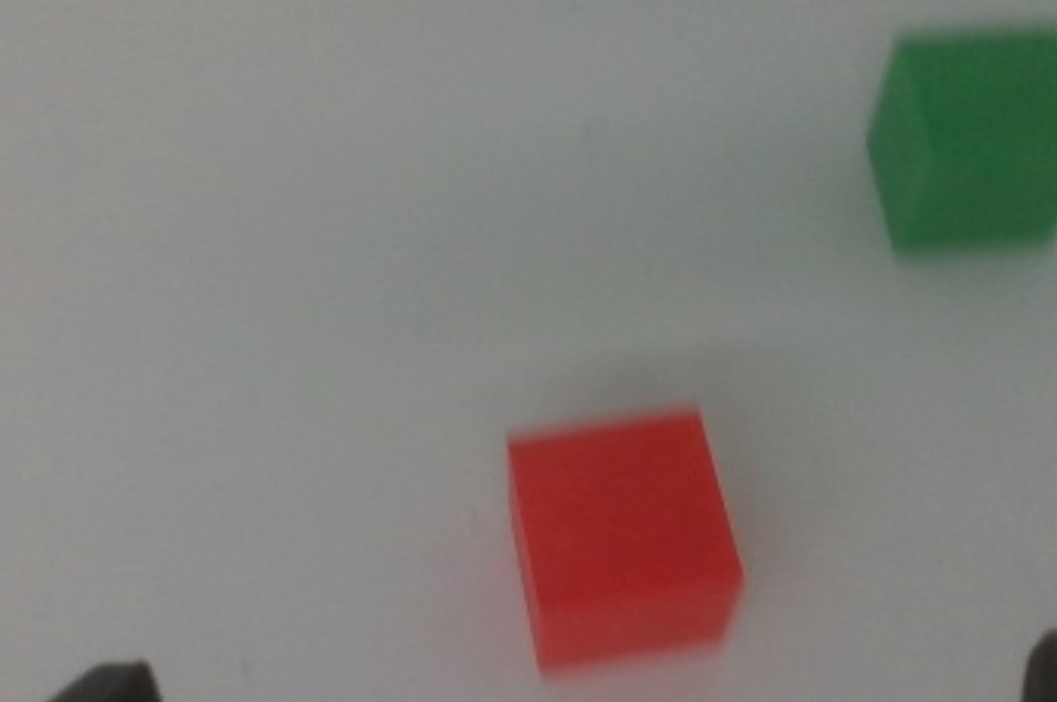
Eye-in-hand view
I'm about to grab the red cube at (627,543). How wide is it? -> 5.2 cm.
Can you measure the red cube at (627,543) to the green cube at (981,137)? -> 17.0 cm.
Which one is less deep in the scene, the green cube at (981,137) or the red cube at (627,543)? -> The red cube.
